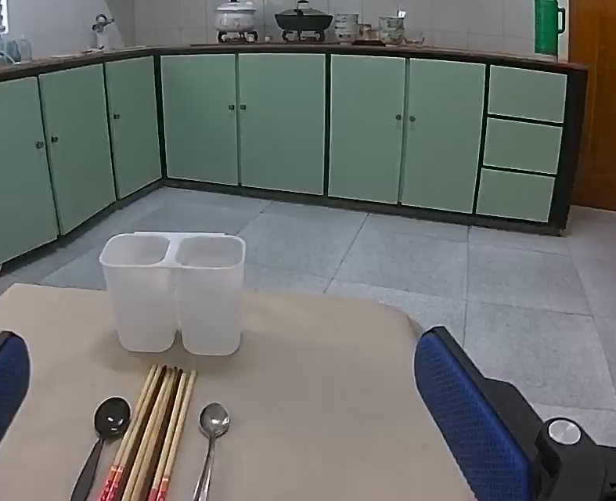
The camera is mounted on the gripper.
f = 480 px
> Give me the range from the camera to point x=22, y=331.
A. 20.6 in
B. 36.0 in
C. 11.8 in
A
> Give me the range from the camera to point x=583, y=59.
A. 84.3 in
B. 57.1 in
A
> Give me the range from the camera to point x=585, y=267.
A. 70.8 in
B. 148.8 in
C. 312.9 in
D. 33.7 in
A
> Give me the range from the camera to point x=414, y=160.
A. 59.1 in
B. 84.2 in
B
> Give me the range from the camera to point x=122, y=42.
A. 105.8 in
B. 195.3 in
A
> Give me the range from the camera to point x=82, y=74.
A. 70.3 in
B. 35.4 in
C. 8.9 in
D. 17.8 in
A
